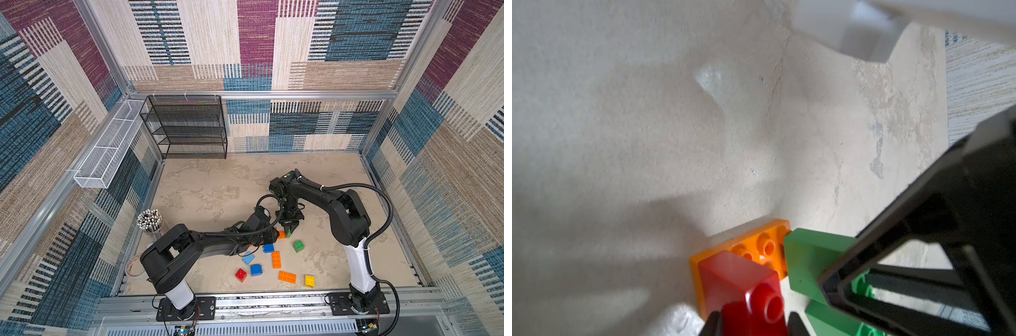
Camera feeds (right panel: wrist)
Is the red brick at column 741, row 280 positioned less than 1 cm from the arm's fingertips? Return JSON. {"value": false}
